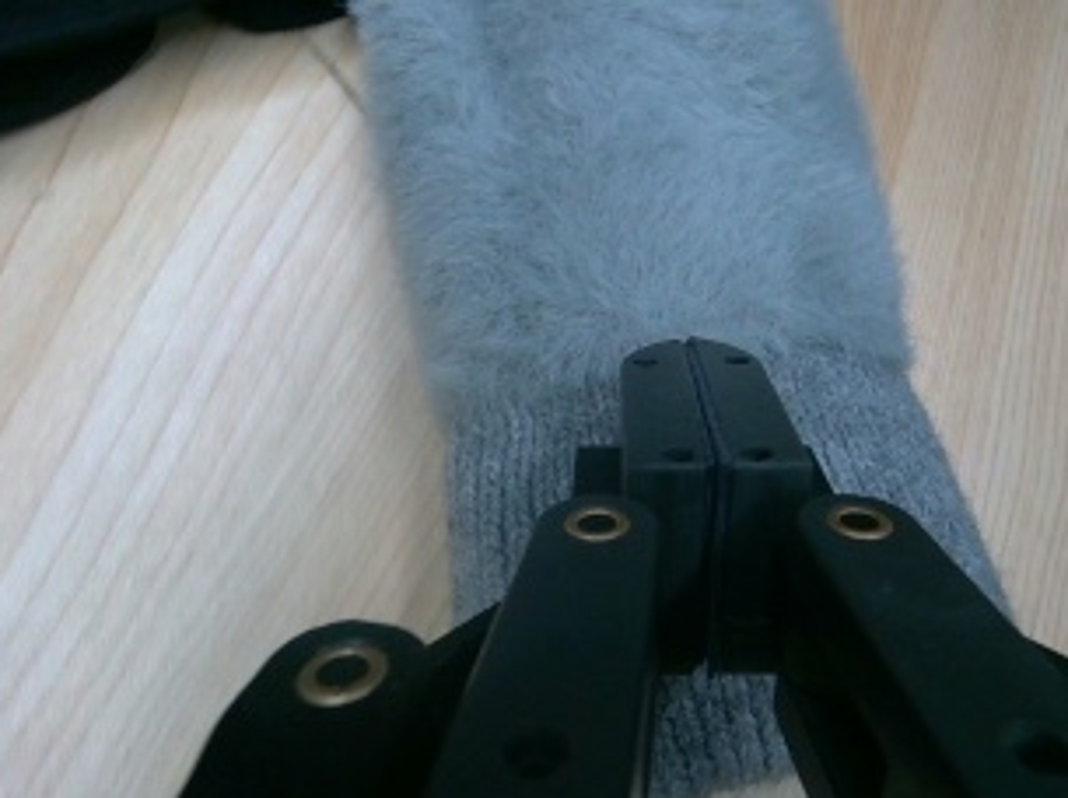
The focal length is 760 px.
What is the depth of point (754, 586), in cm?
8.4
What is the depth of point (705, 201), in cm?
14.9
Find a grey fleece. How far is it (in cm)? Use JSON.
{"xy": [625, 145], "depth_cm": 15.1}
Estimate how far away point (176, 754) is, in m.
0.109
